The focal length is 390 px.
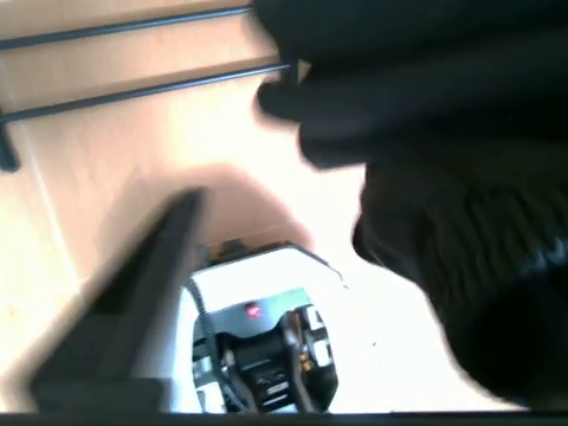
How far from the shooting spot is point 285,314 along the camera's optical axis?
0.97m

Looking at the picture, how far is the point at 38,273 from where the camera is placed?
1.00 metres

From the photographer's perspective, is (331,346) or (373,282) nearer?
(331,346)

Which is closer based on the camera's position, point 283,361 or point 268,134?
point 283,361

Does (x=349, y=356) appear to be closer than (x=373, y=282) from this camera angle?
Yes

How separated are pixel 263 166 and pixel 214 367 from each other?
1.803 ft

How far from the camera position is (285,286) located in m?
0.89

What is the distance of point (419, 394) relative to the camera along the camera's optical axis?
1.30 metres

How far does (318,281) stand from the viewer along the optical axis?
2.985 feet

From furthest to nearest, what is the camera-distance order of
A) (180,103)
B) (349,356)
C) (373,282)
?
(373,282), (180,103), (349,356)

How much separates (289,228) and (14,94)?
776 millimetres

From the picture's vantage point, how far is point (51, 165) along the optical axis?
3.254 feet

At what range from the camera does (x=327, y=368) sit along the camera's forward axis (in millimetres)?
984

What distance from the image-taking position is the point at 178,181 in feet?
3.50

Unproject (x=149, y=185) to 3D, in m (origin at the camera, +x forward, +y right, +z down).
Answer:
(1.051, -0.360, -0.075)

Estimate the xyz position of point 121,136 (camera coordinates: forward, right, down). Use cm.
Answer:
(102.6, -42.5, -20.0)

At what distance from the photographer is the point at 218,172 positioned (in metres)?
1.09

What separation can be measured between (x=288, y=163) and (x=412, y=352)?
758 millimetres

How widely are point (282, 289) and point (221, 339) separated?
182 mm

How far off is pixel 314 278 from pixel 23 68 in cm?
87.1

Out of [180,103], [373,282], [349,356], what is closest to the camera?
[349,356]

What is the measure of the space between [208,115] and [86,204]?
1.294ft

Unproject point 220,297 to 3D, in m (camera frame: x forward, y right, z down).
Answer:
(0.859, -0.140, 0.186)
